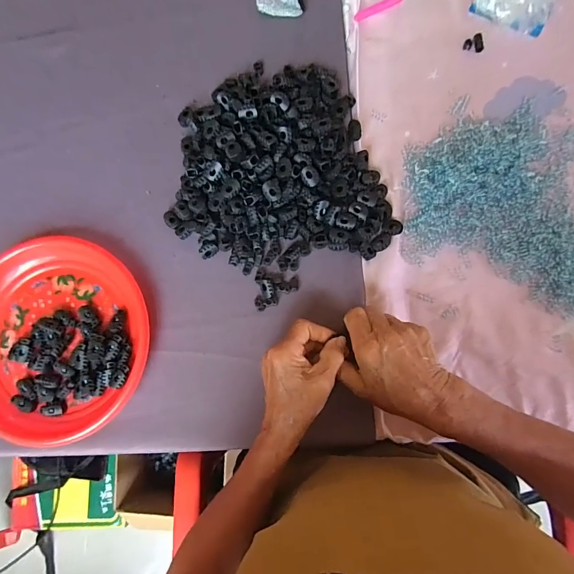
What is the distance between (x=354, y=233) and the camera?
40.8cm

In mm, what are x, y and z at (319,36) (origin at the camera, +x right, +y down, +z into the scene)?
(39, -300, 481)

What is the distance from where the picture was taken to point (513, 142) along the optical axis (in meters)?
0.414

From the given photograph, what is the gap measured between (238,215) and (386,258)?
16.8 centimetres

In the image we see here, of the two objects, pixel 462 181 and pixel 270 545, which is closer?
pixel 270 545

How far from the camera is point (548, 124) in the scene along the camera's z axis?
429mm

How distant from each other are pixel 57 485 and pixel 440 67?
1.040 m

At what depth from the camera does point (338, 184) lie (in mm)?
419

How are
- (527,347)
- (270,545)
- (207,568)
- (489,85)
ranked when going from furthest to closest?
(489,85), (527,347), (207,568), (270,545)

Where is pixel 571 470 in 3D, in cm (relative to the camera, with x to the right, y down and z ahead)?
(23.1, 15.1, 29.2)

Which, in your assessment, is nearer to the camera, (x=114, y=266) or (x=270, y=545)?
(x=270, y=545)

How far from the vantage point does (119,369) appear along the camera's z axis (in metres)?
0.400

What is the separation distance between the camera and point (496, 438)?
308 mm

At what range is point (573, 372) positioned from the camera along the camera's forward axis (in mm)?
379

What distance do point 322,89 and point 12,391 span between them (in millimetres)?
500

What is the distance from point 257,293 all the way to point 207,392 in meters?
0.122

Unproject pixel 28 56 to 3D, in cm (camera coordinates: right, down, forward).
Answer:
(-33.0, -29.0, 49.7)

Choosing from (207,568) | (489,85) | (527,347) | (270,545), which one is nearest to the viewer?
(270,545)

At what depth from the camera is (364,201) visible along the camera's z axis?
415mm

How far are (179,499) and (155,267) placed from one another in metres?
0.271

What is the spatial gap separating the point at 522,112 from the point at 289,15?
0.296 m

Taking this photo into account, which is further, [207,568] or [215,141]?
[215,141]

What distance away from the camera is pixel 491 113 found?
0.441 m
